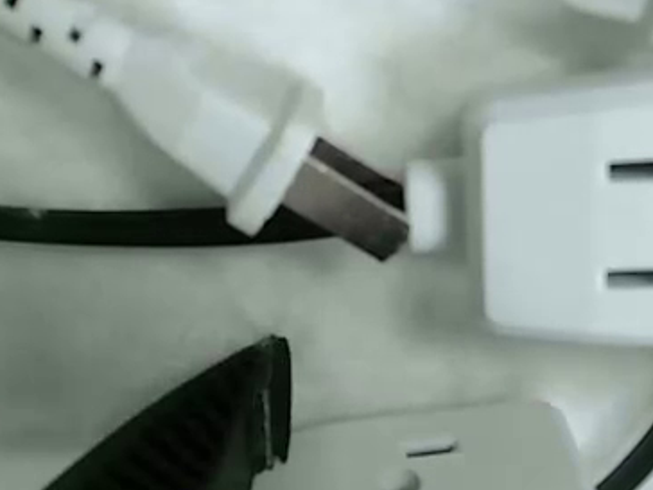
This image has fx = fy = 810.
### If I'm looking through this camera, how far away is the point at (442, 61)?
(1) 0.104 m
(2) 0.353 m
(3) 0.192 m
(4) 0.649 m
1

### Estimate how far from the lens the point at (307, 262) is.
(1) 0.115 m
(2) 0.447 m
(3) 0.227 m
1

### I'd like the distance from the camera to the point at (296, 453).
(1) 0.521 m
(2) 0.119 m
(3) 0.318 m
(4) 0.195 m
2

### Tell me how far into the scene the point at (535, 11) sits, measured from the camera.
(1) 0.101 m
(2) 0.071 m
1

